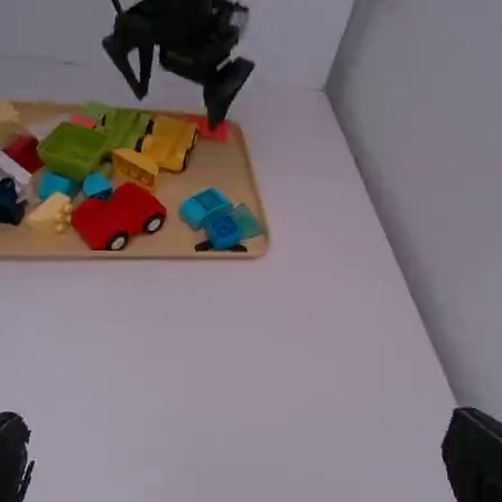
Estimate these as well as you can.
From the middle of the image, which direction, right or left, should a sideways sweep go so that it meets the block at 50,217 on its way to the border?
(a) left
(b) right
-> (a)
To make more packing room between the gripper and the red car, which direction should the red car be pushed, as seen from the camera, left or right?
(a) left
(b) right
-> (a)
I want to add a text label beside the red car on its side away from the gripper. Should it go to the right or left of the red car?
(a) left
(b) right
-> (a)
